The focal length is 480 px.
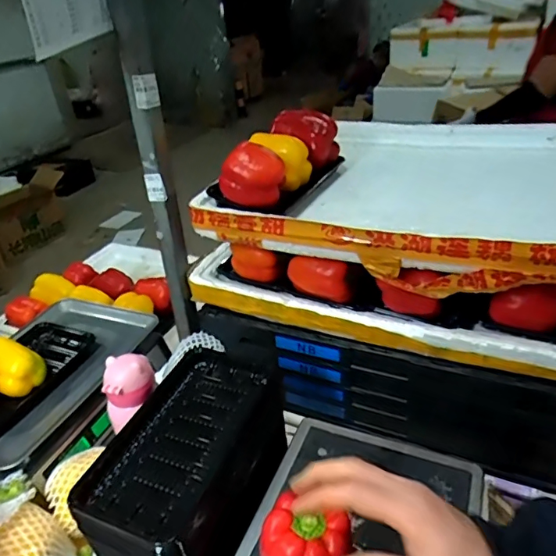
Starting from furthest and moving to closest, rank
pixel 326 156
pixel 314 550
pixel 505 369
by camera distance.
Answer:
1. pixel 326 156
2. pixel 505 369
3. pixel 314 550

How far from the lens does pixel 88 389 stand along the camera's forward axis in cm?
73.9

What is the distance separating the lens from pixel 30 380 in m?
0.715

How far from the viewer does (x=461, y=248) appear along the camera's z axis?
0.533m

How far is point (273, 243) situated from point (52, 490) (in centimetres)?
42.5

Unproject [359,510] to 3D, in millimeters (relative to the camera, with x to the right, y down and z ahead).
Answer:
(56, 158, 328)

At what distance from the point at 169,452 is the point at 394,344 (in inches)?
12.20

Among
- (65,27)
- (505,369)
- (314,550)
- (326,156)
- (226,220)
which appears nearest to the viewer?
(314,550)

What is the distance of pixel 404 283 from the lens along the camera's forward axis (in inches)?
23.41

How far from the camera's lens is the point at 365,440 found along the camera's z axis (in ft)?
1.994

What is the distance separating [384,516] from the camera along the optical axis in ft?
1.064

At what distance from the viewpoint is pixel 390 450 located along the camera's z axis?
59.3 centimetres

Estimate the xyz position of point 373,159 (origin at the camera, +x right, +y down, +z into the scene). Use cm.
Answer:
(17.4, -21.5, 87.3)

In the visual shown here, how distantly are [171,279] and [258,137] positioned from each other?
0.262 m

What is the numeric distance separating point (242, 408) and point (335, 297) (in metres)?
0.199

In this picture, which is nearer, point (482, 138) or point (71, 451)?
point (71, 451)

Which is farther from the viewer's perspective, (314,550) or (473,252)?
(473,252)

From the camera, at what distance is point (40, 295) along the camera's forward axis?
115.2 cm

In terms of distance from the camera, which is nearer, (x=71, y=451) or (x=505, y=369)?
(x=505, y=369)

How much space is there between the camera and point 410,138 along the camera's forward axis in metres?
0.886

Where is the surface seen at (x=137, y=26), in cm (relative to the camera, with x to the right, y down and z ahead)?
(-17.4, -31.2, 59.8)

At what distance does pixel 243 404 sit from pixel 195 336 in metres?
0.205

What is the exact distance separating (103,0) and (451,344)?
595 mm
